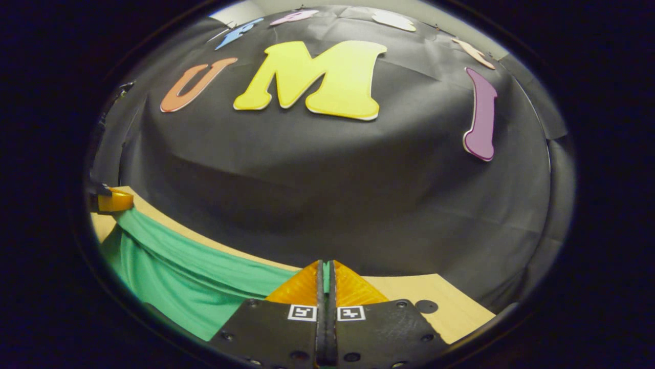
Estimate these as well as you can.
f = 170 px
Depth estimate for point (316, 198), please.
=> Roughly 30.8 cm.
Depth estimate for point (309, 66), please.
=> Roughly 28.1 cm.
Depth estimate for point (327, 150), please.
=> Roughly 28.7 cm.
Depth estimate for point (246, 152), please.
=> Roughly 29.9 cm.
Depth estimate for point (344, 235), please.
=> Roughly 32.1 cm.
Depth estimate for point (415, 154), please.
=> Roughly 27.9 cm.
